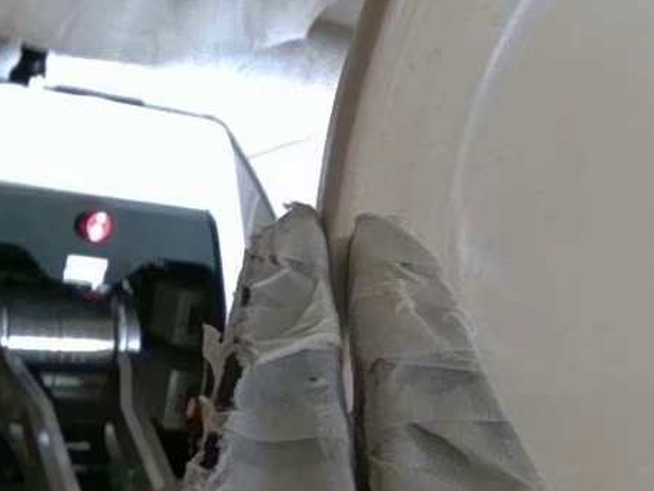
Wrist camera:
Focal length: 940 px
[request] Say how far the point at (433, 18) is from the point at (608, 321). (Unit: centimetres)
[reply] ~8.0 centimetres
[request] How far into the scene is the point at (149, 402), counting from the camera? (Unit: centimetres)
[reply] ~101.6 centimetres
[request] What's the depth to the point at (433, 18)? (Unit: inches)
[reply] ~6.1 inches
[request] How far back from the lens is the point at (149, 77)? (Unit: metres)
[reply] ~1.052 metres
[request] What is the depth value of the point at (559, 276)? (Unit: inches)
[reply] ~7.5 inches
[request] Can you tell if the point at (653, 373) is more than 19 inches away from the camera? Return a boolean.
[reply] False
